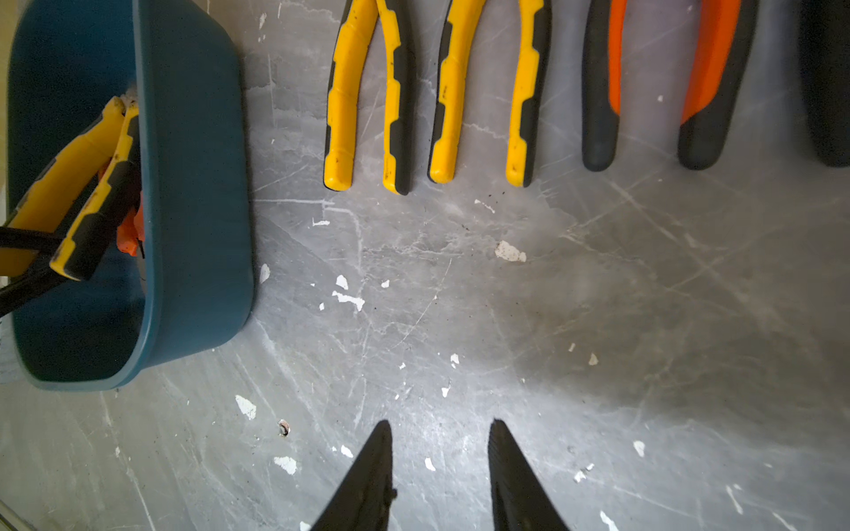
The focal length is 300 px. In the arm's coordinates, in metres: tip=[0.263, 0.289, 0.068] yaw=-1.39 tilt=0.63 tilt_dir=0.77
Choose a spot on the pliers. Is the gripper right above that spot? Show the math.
Pliers: at (721, 47)
Where the gripper would land: (480, 381)
Gap right in the image ≈ 0.092 m
Gap up in the image ≈ 0.125 m
Image right, in the arm's axes = (cos(yaw), sin(yaw)) = (cos(-1.39), sin(-1.39)) = (0.180, -0.984)
Image up, in the arm's axes = (-sin(yaw), cos(yaw)) = (0.984, 0.180)
Move = gap right × image right + gap up × image up = 0.092 × (0.180, -0.984) + 0.125 × (0.984, 0.180) = (0.140, -0.068) m
Target = tip + move = (0.263, 0.289) + (0.140, -0.068) = (0.403, 0.221) m
Distance to move = √(0.140² + (-0.068)²) = 0.156 m
Lined up (within 0.02 m)? 0.156 ≥ 0.02, so no
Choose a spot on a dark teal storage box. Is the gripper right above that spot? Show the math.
Dark teal storage box: at (93, 332)
Where the gripper would land: (480, 381)
Gap right in the image ≈ -0.270 m
Gap up in the image ≈ 0.011 m
Image right, in the arm's axes = (cos(yaw), sin(yaw)) = (cos(-1.39), sin(-1.39)) = (0.180, -0.984)
Image up, in the arm's axes = (-sin(yaw), cos(yaw)) = (0.984, 0.180)
Move = gap right × image right + gap up × image up = -0.270 × (0.180, -0.984) + 0.011 × (0.984, 0.180) = (-0.038, 0.268) m
Target = tip + move = (0.263, 0.289) + (-0.038, 0.268) = (0.225, 0.557) m
Distance to move = √((-0.038)² + 0.268²) = 0.271 m
Lined up (within 0.02 m)? 0.271 ≥ 0.02, so no
